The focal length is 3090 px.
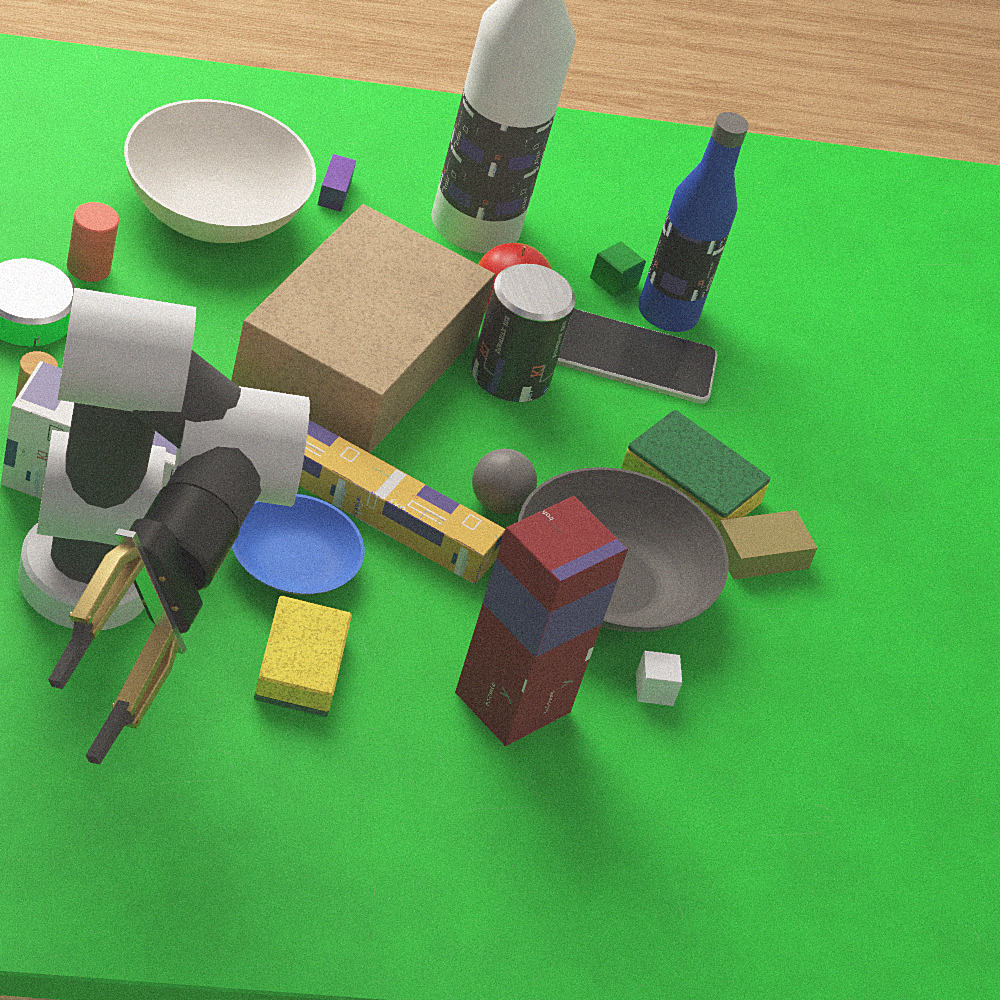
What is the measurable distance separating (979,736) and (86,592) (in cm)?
85.0

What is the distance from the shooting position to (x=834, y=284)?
3.02 metres

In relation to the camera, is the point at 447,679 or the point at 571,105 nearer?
the point at 447,679

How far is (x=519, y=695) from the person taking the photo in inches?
97.43

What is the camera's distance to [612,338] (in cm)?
288.2

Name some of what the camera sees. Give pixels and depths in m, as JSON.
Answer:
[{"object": "block", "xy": [767, 544], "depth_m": 2.707}, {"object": "can", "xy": [523, 333], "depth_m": 2.740}]

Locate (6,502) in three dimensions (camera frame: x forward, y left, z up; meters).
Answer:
(2.588, 0.413, -0.002)

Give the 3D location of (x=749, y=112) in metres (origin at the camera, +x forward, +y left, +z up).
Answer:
(4.313, -0.348, 0.540)

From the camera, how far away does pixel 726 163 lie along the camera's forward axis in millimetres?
2794

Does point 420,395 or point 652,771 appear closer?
point 652,771

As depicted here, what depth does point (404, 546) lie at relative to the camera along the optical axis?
265.0 cm

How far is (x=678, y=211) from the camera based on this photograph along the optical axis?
2.83m

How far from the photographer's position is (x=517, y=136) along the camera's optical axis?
9.321 ft

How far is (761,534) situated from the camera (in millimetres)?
2714

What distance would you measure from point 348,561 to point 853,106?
1.97 m

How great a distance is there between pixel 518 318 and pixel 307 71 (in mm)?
1521

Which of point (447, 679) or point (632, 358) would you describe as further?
point (632, 358)

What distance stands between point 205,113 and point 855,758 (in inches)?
34.75
